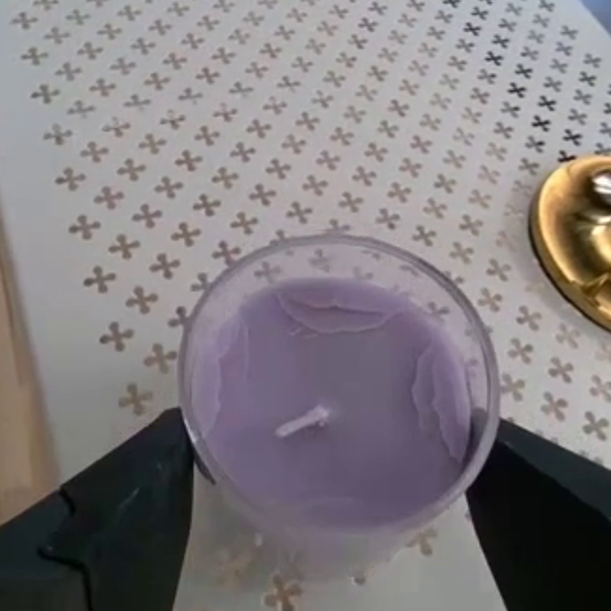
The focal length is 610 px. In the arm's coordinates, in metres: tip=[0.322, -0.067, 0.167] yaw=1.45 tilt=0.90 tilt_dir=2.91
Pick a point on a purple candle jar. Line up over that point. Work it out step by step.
Purple candle jar: at (337, 376)
Going straight down, the gripper lands at: (339, 433)
Gap right in the picture ≈ -0.002 m
Gap up in the picture ≈ 0.006 m
Picture right, in the arm's axes = (cos(yaw), sin(yaw)) = (cos(1.45), sin(1.45)) = (0.121, 0.993)
Picture up, in the arm's axes = (-sin(yaw), cos(yaw)) = (-0.993, 0.121)
Move = gap right × picture right + gap up × picture up = -0.002 × (0.121, 0.993) + 0.006 × (-0.993, 0.121) = (-0.006, -0.001) m
Target = tip + move = (0.322, -0.067) + (-0.006, -0.001) = (0.316, -0.068) m
Length of the move = √((-0.006)² + (-0.001)²) = 0.006 m
Already lined up (within 0.02 m)? 0.006 < 0.02, so yes
